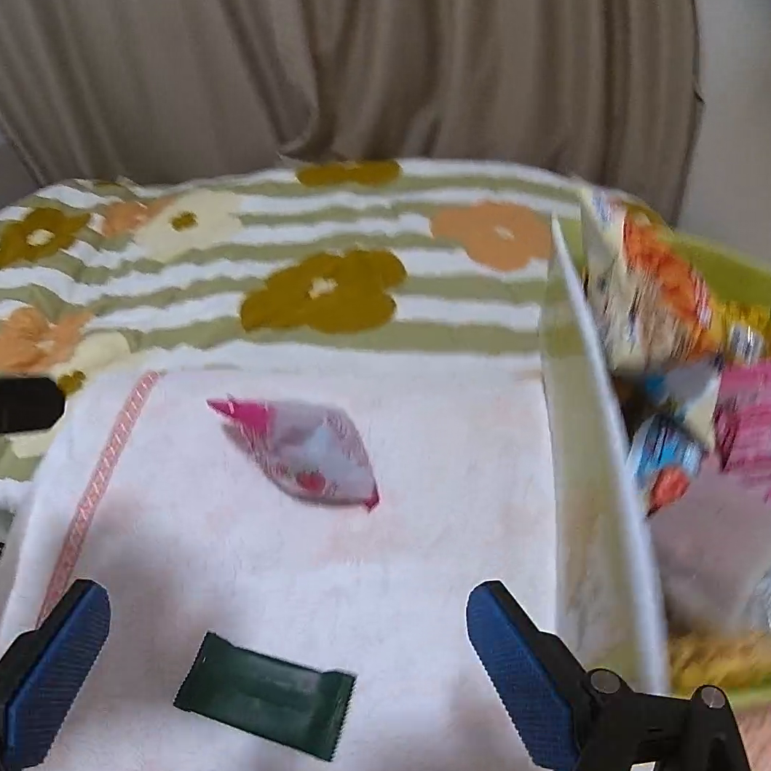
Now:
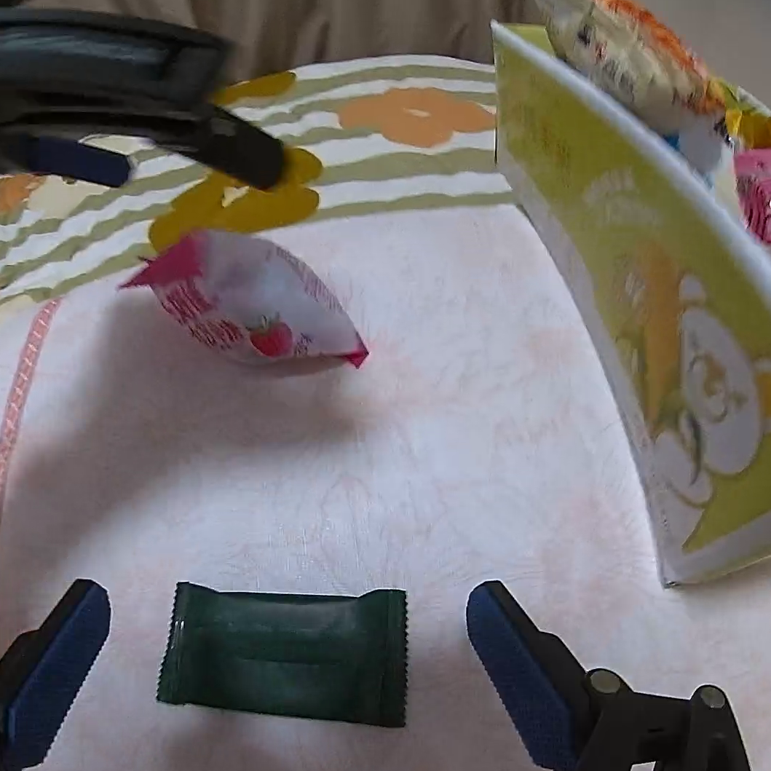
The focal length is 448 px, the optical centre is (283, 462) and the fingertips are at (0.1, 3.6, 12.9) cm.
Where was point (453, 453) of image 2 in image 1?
[416, 590]
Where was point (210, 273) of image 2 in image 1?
[275, 432]
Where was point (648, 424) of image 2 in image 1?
[567, 600]
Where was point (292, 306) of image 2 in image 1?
[329, 462]
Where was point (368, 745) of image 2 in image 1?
[306, 768]
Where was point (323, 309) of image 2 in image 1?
[353, 466]
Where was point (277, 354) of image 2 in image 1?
[312, 491]
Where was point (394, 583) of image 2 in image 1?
[349, 669]
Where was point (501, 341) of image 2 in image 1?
[482, 511]
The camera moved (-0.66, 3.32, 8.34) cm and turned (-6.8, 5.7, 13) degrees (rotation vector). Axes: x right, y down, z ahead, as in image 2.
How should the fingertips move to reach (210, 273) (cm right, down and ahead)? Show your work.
Same point in image 1: (275, 432)
Lens distortion: too large to triangulate
Depth ~ 16.7 cm
Right of the camera ~ -2.9 cm
Down from the camera ~ -7.6 cm
From the fingertips = (right, down, depth) - fingertips = (-2.9, -7.6, 16.7) - (0.1, 3.6, 12.9) = (-3.0, -11.2, 3.8) cm
Between the fingers? no
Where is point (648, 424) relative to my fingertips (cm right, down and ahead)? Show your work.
Same point in image 1: (567, 600)
Lens distortion: too large to triangulate
Depth ~ 14.1 cm
Right of the camera ~ 15.3 cm
Down from the camera ~ -1.6 cm
From the fingertips = (right, down, depth) - fingertips = (15.3, -1.6, 14.1) - (0.1, 3.6, 12.9) = (15.2, -5.2, 1.2) cm
Between the fingers? no
